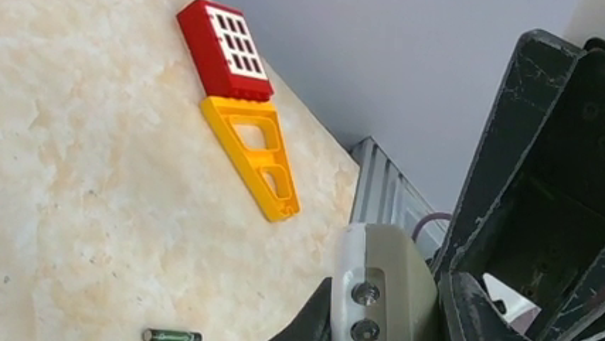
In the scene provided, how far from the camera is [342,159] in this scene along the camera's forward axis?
2.490 feet

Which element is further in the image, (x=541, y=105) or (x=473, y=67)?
(x=473, y=67)

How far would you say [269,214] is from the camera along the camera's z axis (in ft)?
1.94

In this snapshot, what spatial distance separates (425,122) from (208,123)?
12.91 inches

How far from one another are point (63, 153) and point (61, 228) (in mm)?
58

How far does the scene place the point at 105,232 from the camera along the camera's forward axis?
17.61 inches

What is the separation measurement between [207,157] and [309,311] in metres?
0.46

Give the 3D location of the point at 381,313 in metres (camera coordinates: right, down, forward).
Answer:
(0.014, 0.026, 0.109)

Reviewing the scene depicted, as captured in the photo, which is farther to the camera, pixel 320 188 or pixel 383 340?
pixel 320 188

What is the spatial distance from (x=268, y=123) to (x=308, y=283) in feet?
0.55

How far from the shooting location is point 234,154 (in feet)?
1.93

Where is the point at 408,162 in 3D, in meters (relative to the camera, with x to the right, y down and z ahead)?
(0.150, -0.012, 0.850)

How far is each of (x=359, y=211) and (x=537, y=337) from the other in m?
0.55

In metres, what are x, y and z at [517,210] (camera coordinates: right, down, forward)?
(0.081, 0.015, 0.222)

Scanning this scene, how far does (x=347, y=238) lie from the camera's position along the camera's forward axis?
0.12m

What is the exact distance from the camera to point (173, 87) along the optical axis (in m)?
0.58

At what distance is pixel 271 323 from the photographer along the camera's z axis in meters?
0.53

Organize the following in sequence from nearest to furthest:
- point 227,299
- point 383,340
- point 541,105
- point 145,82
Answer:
point 383,340 < point 541,105 < point 227,299 < point 145,82

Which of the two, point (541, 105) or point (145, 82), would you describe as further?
point (145, 82)

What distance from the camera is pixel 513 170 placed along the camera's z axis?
0.20 metres

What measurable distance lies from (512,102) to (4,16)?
39.7 centimetres

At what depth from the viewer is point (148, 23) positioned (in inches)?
23.26

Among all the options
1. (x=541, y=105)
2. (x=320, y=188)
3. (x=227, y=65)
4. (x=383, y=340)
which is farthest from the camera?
(x=320, y=188)
